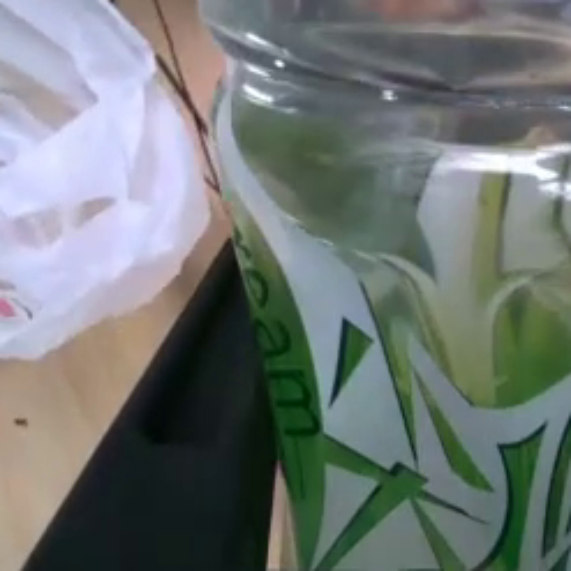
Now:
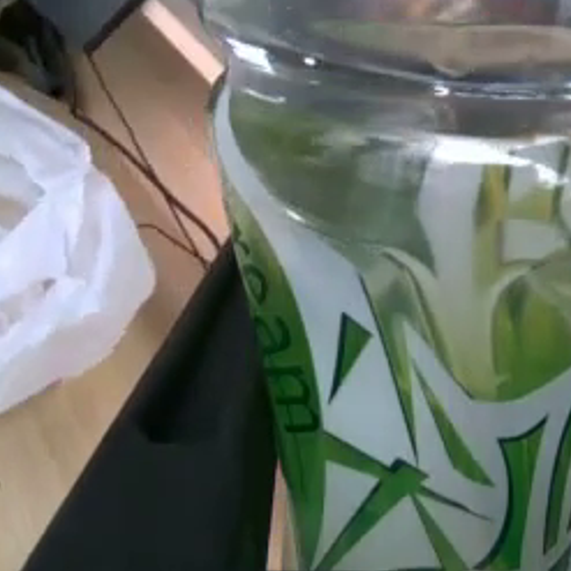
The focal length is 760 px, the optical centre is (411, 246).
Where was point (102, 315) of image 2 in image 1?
[171, 253]
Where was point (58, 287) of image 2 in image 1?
[120, 210]
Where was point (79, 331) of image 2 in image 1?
[149, 268]
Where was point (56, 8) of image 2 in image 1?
out of view
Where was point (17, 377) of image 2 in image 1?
[83, 310]
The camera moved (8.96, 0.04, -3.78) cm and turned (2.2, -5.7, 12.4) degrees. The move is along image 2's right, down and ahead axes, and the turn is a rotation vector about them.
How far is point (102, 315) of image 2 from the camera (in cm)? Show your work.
Match in image 1: (171, 253)
Lens distortion: small
With the camera's turn undone = (171, 253) rotated by (-2.2, 5.7, -12.4) degrees = (261, 324)
Parallax in x = 261 − 102 = 159 px
Pixels from centre = 261 − 411 = -150 px
Depth = (focal length × move right − pixels from centre × move ahead) ÷ parallax = (760 × 8.96 − (-150) × (-3.78)) ÷ 159 = (6809.6 − 567) ÷ 159 = 6242.6 ÷ 159 = 39.3 cm
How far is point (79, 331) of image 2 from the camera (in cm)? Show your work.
Match in image 1: (149, 268)
Lens distortion: small
With the camera's turn undone = (149, 268) rotated by (-2.2, 5.7, -12.4) degrees = (243, 342)
Parallax in x = 243 − 79 = 164 px
Pixels from centre = 243 − 411 = -168 px
Depth = (focal length × move right − pixels from centre × move ahead) ÷ parallax = (760 × 8.96 − (-168) × (-3.78)) ÷ 164 = (6809.6 − 635.04) ÷ 164 = 6174.56 ÷ 164 = 37.6 cm
